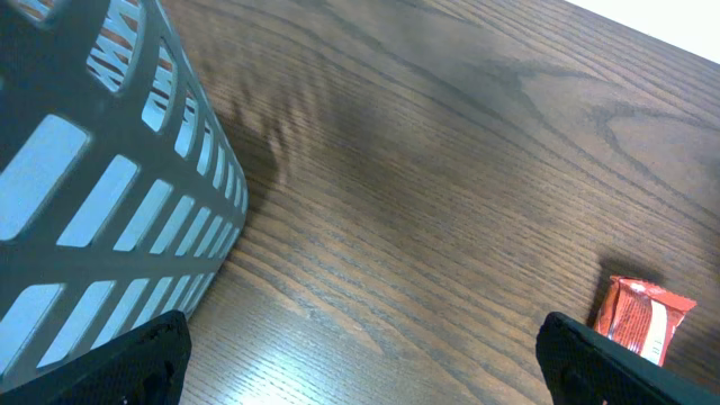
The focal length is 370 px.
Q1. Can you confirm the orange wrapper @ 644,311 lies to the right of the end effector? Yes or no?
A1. Yes

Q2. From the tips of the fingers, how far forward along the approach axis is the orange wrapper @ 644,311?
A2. It's 117 mm.

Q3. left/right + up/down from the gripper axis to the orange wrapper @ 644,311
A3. Shift 191 mm right and 100 mm down.

